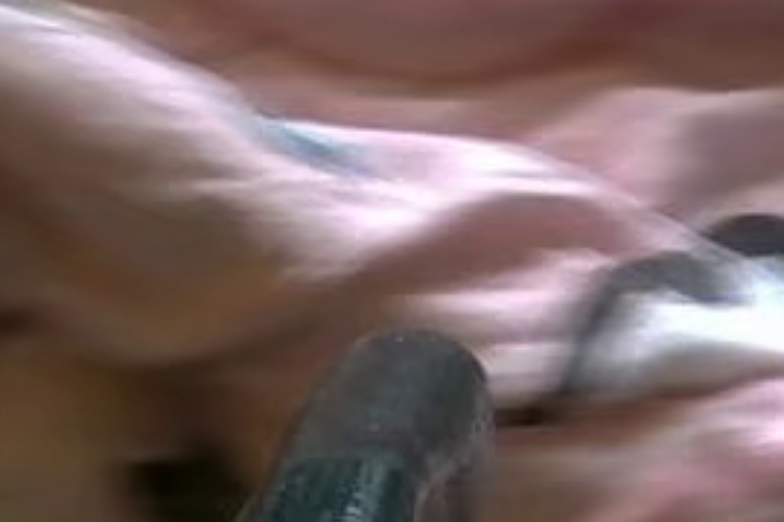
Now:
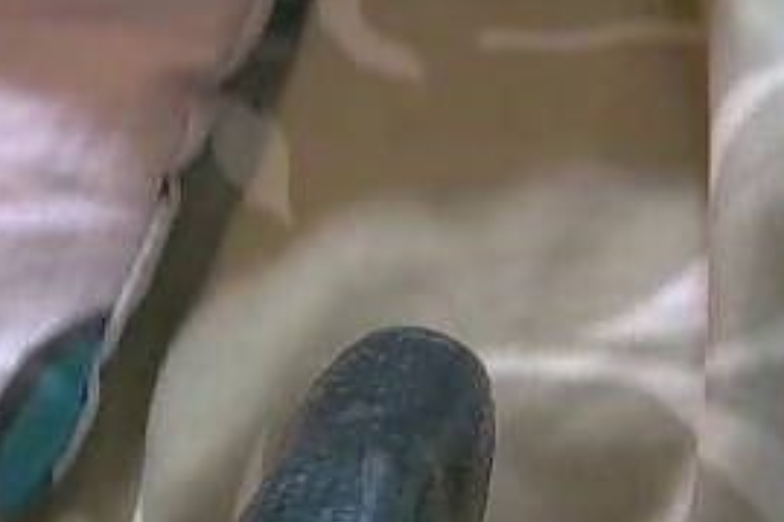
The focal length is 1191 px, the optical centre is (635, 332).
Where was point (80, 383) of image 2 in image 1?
out of view
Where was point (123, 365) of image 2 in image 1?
out of view
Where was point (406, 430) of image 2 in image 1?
on the gripper
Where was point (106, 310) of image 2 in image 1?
out of view
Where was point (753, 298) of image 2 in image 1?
out of view
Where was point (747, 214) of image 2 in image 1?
out of view
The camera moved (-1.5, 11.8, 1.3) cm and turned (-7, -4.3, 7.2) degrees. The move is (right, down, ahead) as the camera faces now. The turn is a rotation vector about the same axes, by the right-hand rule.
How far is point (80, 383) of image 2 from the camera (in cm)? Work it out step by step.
Match in image 1: out of view, so can't triangulate
Depth by eye ≈ 20.2 cm
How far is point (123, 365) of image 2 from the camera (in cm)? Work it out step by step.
Match in image 1: out of view, so can't triangulate
Depth by eye ≈ 21.0 cm
